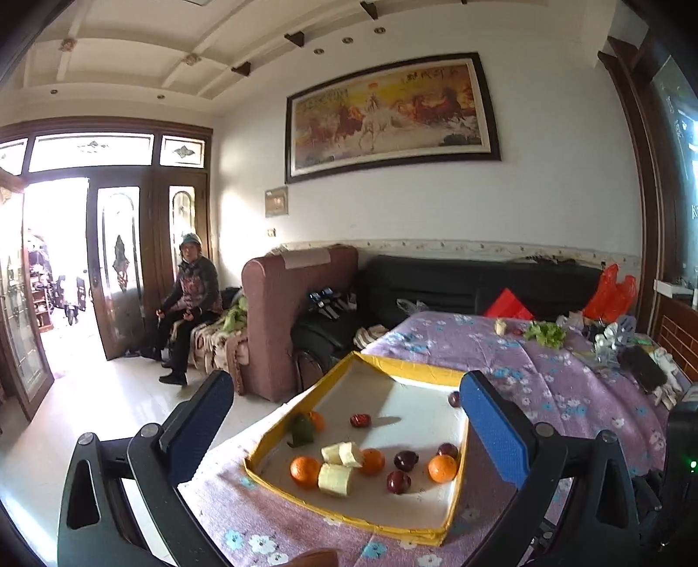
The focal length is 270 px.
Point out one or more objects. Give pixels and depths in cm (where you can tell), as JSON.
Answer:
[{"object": "green fruit", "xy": [302, 431], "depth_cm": 31.3}, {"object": "yellow-walled tray", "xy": [354, 518]}, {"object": "brown armchair", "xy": [288, 323], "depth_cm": 153.2}, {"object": "person", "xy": [190, 301], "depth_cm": 202.2}]

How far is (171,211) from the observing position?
8.304ft

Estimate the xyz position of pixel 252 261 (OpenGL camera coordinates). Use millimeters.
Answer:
(-509, 174, -1369)

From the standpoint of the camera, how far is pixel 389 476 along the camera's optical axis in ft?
0.79

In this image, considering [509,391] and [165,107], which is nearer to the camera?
[509,391]

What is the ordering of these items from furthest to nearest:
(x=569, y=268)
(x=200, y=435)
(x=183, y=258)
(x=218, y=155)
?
(x=218, y=155), (x=183, y=258), (x=569, y=268), (x=200, y=435)

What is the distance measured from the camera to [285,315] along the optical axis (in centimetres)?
150.8

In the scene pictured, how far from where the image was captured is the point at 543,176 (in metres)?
1.36

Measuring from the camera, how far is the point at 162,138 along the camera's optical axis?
2.18m

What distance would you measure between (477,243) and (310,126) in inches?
71.32

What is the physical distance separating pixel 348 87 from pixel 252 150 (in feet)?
4.28

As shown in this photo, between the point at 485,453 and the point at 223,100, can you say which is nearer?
the point at 485,453

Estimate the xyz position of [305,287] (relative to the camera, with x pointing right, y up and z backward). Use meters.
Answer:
(-0.254, 0.038, -1.616)

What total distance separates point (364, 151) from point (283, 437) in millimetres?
2139

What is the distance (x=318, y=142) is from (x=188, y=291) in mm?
1737

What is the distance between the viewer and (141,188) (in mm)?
2111

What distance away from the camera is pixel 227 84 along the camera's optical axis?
6.821 ft
